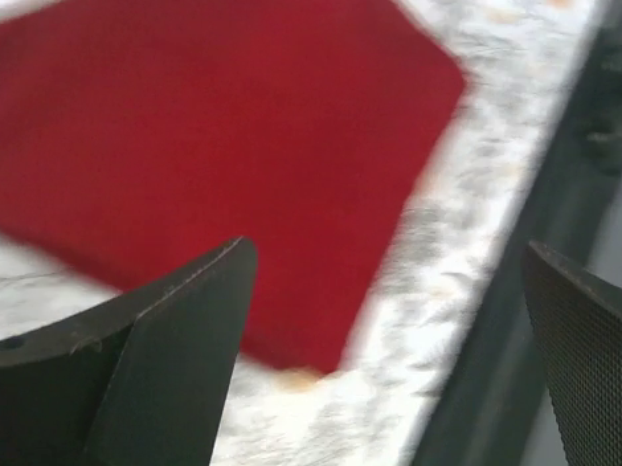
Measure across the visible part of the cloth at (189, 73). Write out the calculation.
Physical span ≈ 20.8 cm
Edge pixels: (52, 6), (414, 183)
Span in pixels = √((414 - 52)² + (183 - 6)²) = 403 px
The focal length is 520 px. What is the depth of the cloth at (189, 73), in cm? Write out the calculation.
Depth = focal length · physical span / span in pixels = 520 · 20.8 / 403 = 26.8 cm
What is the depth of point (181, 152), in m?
0.244
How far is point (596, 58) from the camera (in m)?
0.531
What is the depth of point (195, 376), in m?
0.108
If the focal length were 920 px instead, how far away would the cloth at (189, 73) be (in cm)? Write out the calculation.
Depth = focal length · physical span / span in pixels = 920 · 20.8 / 403 = 47.5 cm
